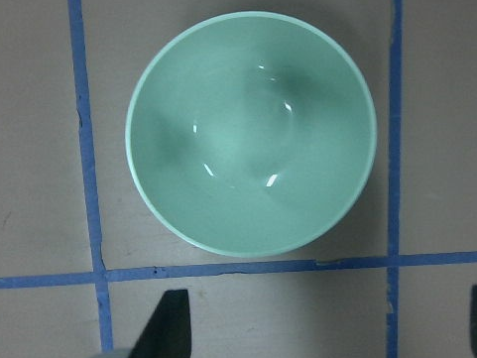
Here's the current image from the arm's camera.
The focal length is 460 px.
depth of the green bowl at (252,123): 34.7 cm
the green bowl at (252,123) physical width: 15.1 cm
